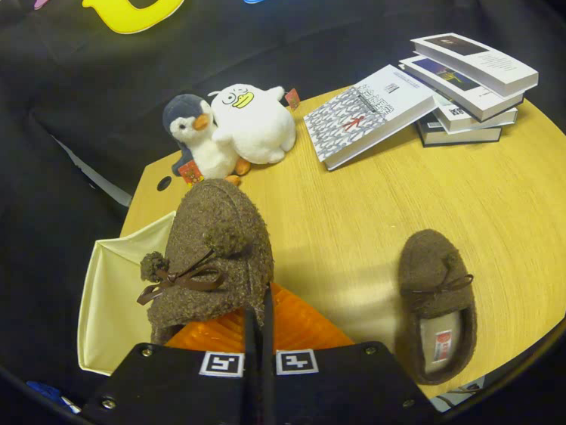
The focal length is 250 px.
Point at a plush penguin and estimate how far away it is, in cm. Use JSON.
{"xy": [257, 128], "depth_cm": 46.9}
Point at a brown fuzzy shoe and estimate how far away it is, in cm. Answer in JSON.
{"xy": [438, 330], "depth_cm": 18.4}
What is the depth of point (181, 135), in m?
0.453
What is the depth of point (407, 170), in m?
0.367
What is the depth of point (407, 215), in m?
0.325
